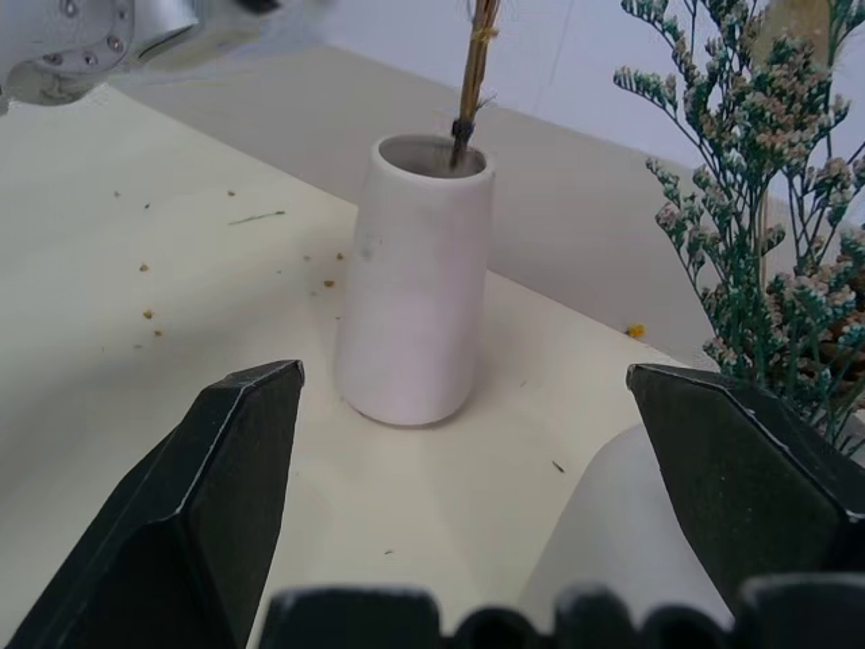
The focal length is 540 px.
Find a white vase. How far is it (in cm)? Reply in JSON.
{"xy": [410, 327], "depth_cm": 26.0}
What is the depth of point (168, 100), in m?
0.63
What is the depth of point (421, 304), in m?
0.25
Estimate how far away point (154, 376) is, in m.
0.30
